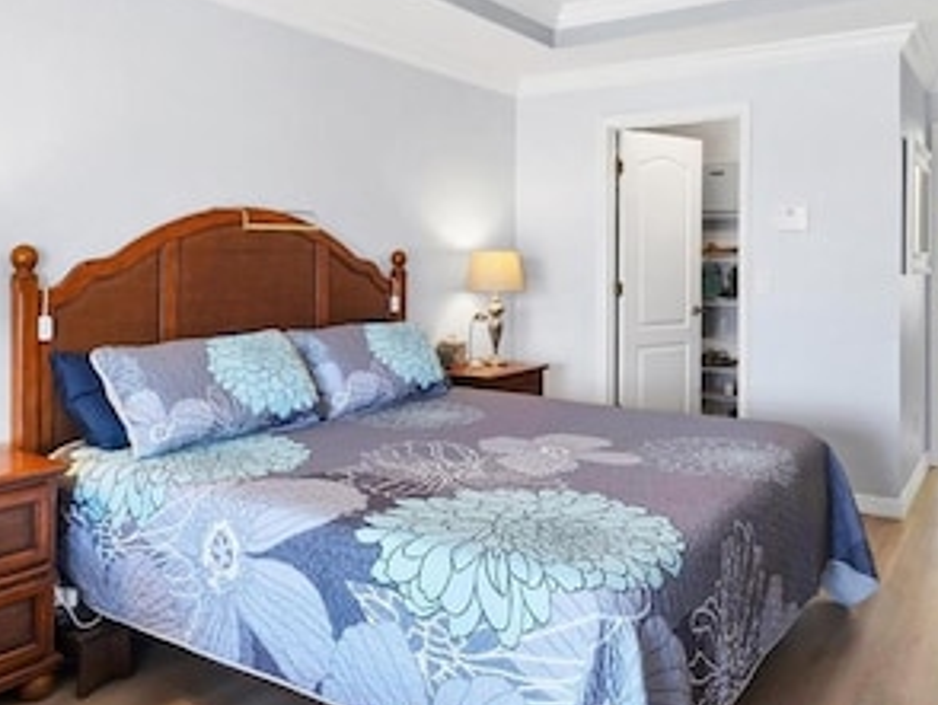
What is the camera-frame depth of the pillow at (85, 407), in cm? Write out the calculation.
Edges: (62, 351), (108, 451)
True span across the line of sight ~ 34.9 cm
Apparent span = sqrt((108 - 62)**2 + (451 - 351)**2) = 110 px
Focal length ~ 870 px
Distance = focal length * true span / apparent span = 870 * 34.9 / 110 = 276.0 cm
